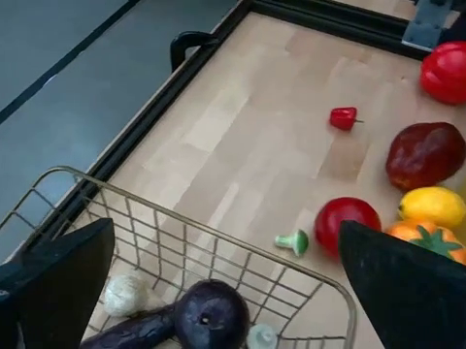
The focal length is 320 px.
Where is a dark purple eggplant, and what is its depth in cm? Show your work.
Location: (212, 314)
Opposite edges: (175, 314), (249, 314)
Size in the image = 249 - 175 = 74 px
True size ≈ 6.5 cm
Distance = focal length * true size / size in the image = 320 * 6.5 / 74 = 28.1 cm
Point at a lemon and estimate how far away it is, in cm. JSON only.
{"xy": [432, 204], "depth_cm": 34.5}
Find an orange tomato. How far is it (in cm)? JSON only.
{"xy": [421, 233], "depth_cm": 31.1}
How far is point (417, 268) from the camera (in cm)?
7.3
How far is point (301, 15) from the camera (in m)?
0.589
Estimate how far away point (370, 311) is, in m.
0.091
